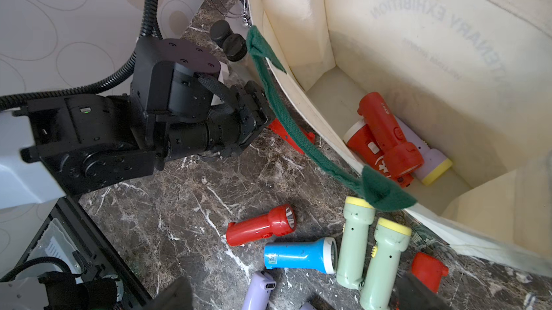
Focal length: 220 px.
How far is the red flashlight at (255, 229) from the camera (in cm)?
38.2
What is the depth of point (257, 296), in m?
0.344
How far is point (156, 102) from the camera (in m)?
0.206
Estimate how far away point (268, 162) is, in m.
0.427
